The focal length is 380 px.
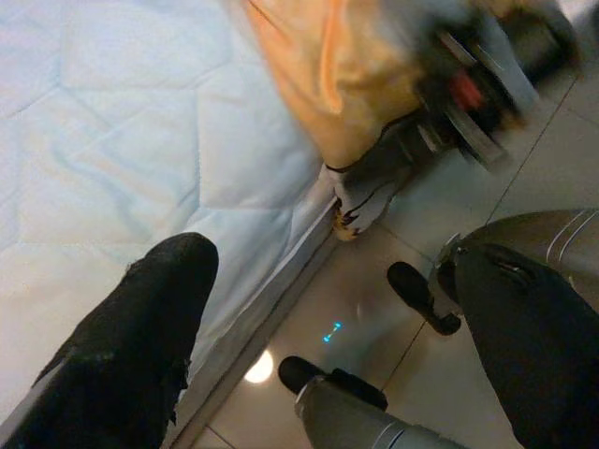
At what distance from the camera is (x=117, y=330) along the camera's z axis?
6.3 cm

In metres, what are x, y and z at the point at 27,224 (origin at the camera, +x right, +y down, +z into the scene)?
(-0.173, -0.003, 0.235)

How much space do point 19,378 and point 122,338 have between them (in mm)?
221

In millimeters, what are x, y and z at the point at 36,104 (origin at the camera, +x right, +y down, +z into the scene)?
(-180, -84, 252)

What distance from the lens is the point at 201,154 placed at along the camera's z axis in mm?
261

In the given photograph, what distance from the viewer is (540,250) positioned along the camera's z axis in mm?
335

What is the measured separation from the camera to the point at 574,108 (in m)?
0.957

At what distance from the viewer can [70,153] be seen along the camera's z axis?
0.246 metres

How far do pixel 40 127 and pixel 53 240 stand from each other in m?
0.078

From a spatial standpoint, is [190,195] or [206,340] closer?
[190,195]

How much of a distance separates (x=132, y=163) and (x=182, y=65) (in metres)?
0.078

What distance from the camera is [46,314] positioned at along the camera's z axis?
0.747 feet

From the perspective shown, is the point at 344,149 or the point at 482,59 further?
the point at 344,149

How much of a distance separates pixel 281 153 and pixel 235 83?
0.193 ft

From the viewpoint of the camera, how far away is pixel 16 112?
0.822ft

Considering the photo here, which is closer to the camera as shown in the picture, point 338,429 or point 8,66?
point 8,66

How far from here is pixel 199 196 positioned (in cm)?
26.2
